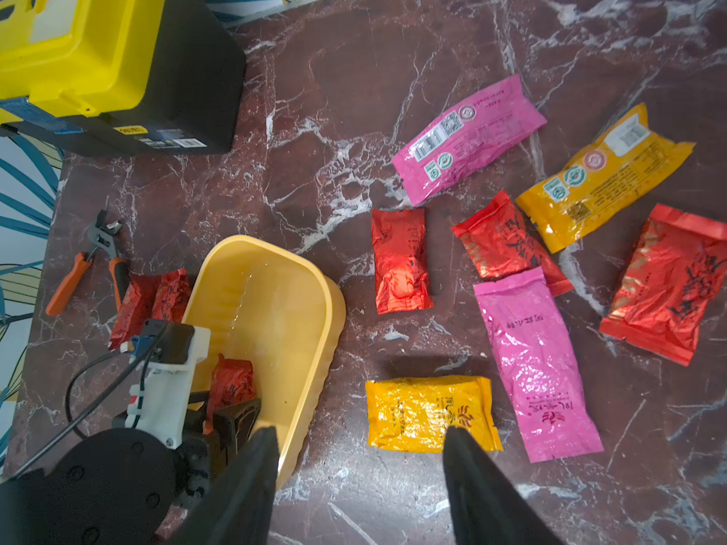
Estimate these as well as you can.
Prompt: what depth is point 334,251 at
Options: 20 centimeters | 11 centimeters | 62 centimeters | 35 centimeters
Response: 35 centimeters

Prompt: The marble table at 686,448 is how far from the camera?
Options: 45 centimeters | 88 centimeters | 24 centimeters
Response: 24 centimeters

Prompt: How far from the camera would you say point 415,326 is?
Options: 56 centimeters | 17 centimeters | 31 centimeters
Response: 31 centimeters

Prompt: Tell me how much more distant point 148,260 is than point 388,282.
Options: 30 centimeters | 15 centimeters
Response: 15 centimeters

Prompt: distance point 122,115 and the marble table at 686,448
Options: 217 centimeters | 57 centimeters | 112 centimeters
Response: 57 centimeters

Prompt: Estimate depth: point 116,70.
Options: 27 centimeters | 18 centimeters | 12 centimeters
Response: 27 centimeters

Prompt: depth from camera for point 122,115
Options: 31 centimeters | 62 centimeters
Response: 31 centimeters

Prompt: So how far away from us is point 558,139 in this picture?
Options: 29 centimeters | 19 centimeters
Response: 29 centimeters

